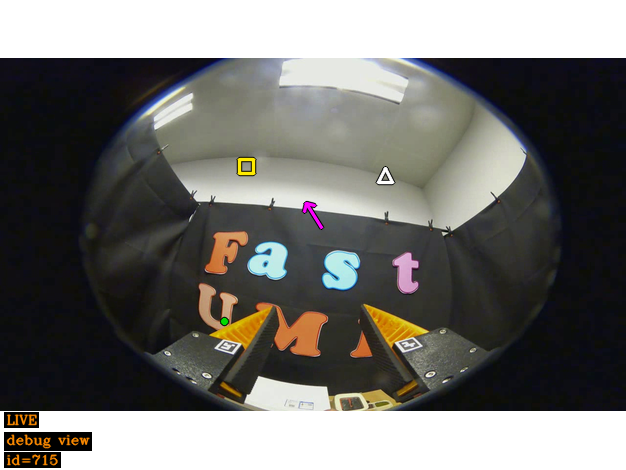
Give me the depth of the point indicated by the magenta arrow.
approx. 2.03 metres
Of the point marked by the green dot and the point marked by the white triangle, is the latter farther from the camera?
yes
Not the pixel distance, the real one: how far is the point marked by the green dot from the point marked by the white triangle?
approx. 3.00 metres
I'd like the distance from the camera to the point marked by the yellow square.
approx. 2.25 metres
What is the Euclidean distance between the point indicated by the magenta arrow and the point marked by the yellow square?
approx. 1.39 metres
